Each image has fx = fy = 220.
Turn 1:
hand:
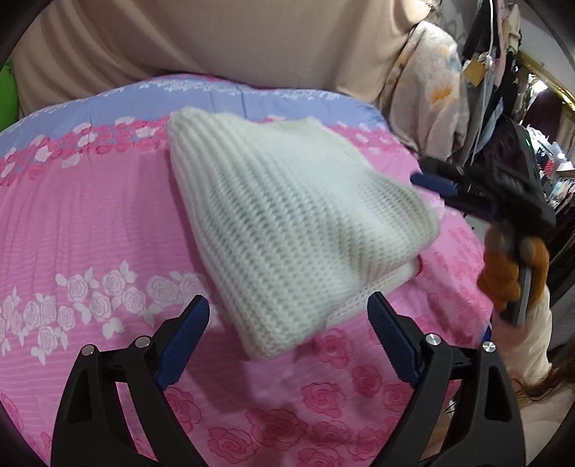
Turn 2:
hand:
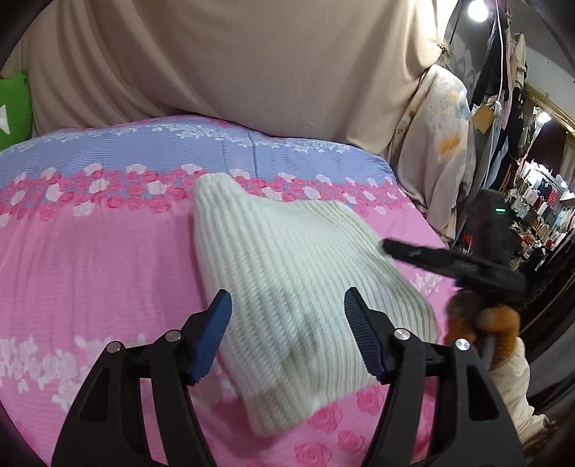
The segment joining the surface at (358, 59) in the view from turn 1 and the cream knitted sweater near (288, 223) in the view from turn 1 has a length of twenty-nine inches.
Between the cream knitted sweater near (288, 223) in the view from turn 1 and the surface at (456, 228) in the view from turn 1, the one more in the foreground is the cream knitted sweater near (288, 223) in the view from turn 1.
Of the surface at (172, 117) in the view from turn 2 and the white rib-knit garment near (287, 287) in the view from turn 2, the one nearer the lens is the white rib-knit garment near (287, 287) in the view from turn 2.
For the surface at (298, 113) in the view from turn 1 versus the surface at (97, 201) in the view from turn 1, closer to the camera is the surface at (97, 201) in the view from turn 1.
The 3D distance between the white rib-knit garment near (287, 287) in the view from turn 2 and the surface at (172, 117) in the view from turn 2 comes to twenty-two inches.
